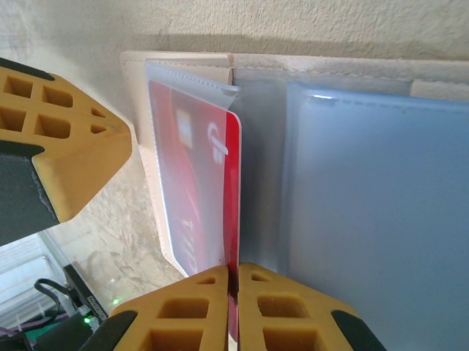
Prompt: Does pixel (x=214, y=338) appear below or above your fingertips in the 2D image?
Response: Below.

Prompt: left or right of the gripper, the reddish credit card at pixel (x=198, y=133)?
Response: Left.

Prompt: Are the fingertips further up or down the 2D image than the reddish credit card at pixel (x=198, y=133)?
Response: Down.

